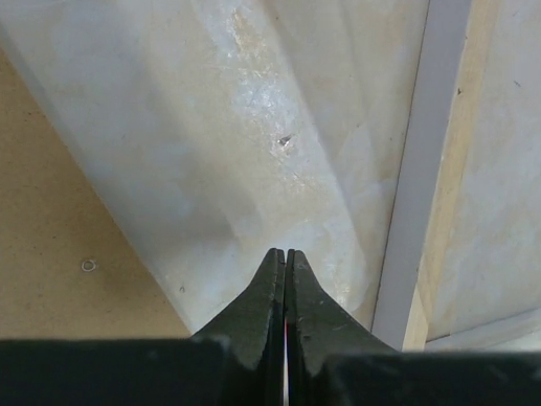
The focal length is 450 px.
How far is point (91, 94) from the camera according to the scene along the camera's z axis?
129 mm

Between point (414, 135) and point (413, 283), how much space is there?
0.062m

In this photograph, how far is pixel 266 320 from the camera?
0.279 feet

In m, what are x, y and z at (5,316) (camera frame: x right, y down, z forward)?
(-0.078, 0.033, 0.135)

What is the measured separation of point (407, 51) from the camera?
0.577ft

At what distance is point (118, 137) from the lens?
0.136 m

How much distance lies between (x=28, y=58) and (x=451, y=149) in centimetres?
14.7

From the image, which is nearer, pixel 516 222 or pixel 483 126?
pixel 483 126

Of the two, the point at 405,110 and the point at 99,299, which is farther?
the point at 405,110

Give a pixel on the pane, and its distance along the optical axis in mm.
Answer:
(254, 71), 149 mm

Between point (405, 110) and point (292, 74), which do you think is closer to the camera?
point (292, 74)

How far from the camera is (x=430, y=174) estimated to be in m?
0.180

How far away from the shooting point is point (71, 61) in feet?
0.407

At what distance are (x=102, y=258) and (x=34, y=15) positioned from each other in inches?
2.80

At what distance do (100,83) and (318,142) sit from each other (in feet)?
0.257

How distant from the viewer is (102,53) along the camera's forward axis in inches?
5.00

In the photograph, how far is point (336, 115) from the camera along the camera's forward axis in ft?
0.557

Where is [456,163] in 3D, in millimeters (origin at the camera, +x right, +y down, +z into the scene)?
(75, -16, 180)
